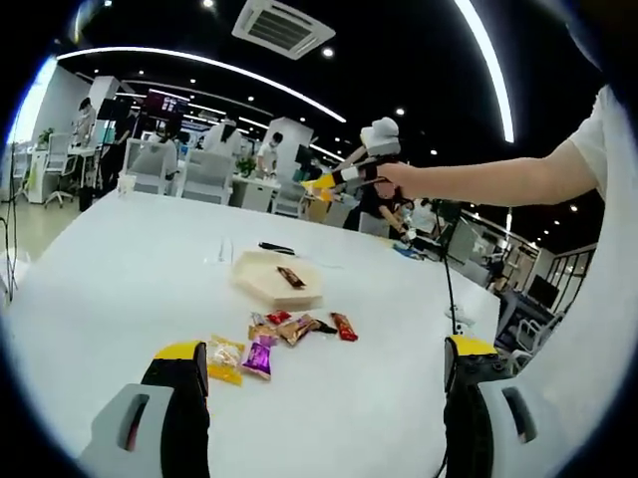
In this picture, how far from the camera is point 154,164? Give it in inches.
Approx. 49.6 in
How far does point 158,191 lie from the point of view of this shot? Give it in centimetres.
Approx. 138.2 cm
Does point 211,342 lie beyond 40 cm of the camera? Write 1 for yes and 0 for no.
0
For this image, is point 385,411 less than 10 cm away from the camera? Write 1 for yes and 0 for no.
0
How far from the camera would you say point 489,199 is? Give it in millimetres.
Approx. 272 mm
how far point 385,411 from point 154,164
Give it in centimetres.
Approx. 204.3 cm
